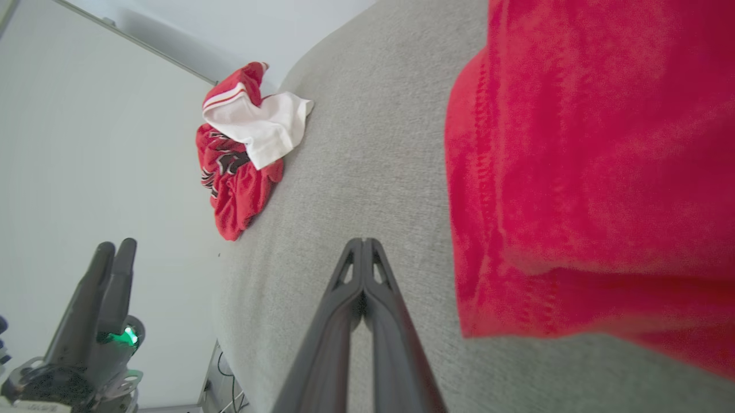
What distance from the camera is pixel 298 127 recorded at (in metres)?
0.26

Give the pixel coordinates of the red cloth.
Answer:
[591, 172]

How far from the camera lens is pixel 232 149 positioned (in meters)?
0.30

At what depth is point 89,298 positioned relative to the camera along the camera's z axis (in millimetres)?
169

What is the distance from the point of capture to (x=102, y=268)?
17.7cm

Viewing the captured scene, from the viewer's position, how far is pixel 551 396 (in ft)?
0.30

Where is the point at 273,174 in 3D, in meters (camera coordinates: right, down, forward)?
(-0.089, -0.051, 0.270)

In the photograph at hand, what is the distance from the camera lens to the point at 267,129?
25.0 centimetres

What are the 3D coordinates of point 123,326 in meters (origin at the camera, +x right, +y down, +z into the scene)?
(-0.165, 0.067, 0.187)

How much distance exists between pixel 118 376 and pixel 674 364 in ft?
0.90

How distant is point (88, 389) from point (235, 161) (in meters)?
0.22

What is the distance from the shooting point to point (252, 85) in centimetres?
27.1

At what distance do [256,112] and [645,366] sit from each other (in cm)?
29.8

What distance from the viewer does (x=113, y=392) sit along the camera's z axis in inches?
6.89
